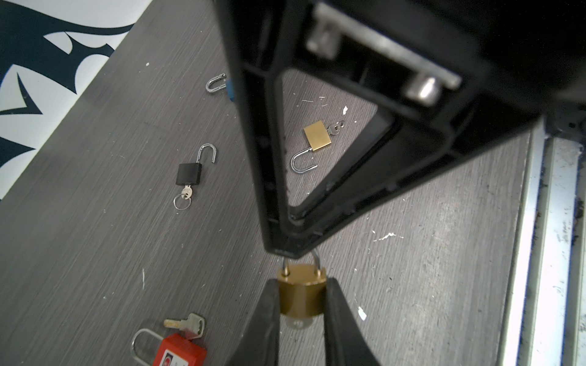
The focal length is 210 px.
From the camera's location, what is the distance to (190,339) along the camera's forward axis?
23.2cm

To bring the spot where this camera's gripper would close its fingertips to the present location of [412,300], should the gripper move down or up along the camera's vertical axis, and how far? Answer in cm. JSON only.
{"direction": "down", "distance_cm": 6.9}

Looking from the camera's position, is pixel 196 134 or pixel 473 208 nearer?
pixel 473 208

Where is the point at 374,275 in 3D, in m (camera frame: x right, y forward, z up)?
(0.079, 0.221, -0.101)

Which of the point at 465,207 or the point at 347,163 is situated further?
the point at 465,207

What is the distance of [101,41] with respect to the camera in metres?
0.439

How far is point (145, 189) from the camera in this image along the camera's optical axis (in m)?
0.306

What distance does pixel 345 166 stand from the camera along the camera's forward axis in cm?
7.4

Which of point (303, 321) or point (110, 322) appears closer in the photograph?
point (303, 321)

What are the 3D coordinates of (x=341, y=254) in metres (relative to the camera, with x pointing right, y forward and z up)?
(0.047, 0.232, -0.084)

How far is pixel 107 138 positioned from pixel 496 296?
0.572 meters

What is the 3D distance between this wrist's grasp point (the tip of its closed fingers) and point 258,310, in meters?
0.026

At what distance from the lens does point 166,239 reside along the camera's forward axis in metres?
0.276

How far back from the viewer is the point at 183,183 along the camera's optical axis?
28.7 cm

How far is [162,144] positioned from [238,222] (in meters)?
0.187

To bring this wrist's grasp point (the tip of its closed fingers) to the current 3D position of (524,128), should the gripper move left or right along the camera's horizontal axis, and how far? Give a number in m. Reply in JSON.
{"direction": "right", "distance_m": 0.045}

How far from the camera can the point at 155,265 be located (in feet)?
0.877

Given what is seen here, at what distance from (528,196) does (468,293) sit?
119 millimetres

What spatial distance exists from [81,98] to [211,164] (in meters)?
0.338

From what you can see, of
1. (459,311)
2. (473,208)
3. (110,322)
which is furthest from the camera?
(110,322)

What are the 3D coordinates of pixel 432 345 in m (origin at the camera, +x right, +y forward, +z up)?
(0.125, 0.195, -0.153)

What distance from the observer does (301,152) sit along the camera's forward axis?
10.79 inches

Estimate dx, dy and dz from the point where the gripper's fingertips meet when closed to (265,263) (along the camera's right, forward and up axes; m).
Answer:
(-0.040, 0.149, -0.048)

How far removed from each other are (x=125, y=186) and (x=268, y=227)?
1.169 feet

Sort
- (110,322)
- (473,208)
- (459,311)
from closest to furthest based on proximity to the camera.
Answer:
(459,311)
(473,208)
(110,322)

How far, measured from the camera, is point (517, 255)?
0.205 meters

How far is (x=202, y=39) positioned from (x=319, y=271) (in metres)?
0.454
